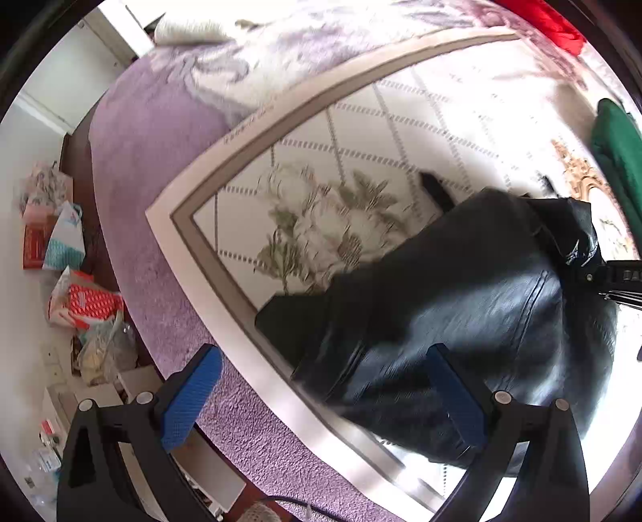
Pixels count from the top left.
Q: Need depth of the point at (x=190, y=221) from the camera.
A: It's 213 mm away.
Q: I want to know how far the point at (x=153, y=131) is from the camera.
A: Its depth is about 245 mm.
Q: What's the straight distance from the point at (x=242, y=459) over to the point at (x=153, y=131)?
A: Roughly 423 mm in a straight line.
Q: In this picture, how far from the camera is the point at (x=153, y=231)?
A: It's about 217 mm away.
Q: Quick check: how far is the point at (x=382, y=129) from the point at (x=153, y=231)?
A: It comes to 260 mm.
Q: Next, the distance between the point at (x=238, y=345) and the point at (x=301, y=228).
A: It's about 111 mm.
